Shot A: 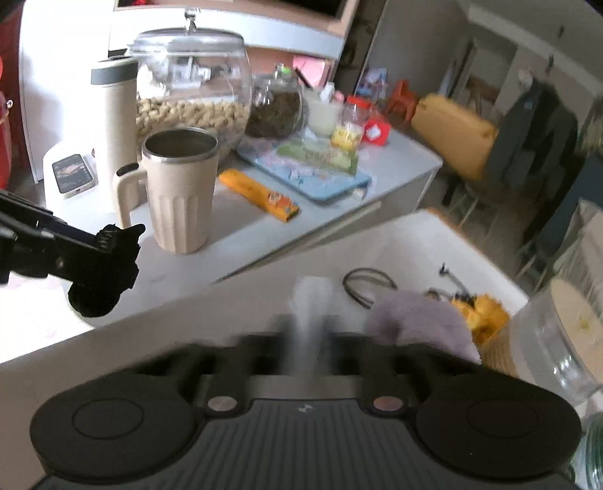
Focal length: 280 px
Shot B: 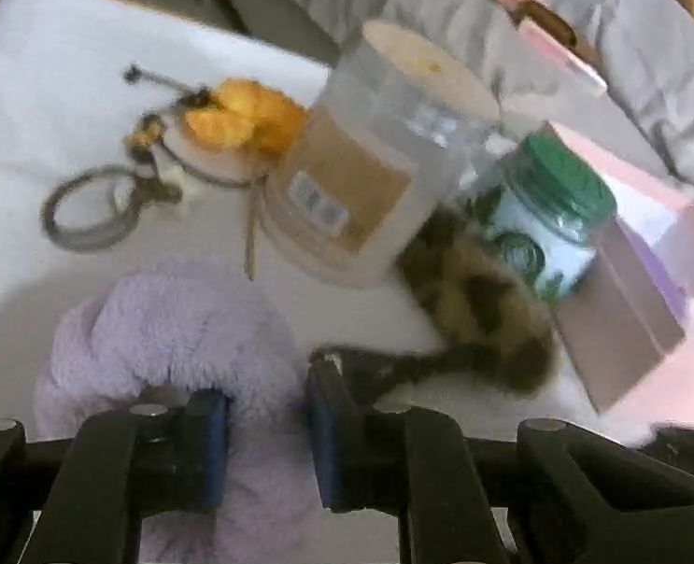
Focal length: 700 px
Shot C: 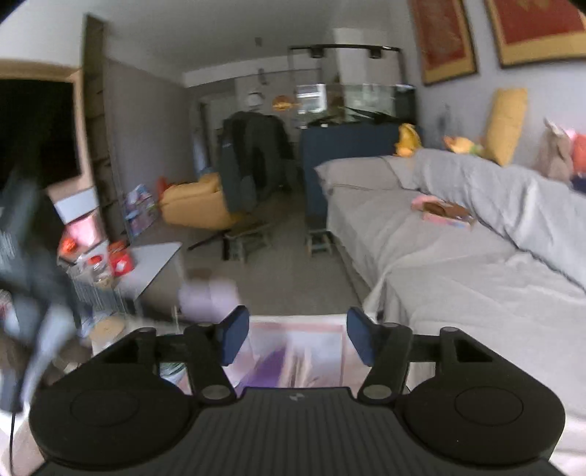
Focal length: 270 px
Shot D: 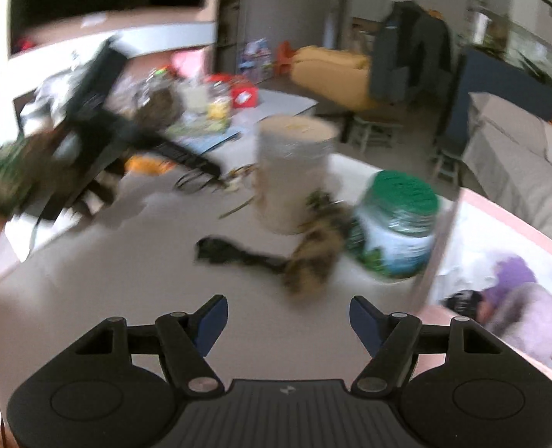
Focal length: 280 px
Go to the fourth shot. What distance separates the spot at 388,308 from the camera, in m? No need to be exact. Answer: 0.2
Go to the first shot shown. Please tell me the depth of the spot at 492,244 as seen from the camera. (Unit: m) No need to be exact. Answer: 1.5
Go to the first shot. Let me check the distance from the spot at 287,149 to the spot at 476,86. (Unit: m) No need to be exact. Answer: 6.2
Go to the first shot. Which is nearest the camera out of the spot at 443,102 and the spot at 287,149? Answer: spot at 287,149
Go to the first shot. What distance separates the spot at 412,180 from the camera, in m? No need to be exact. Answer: 0.7
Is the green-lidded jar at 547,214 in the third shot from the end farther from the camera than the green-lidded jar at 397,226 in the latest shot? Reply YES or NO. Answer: YES
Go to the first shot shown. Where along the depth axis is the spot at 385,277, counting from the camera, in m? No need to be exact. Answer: 0.2
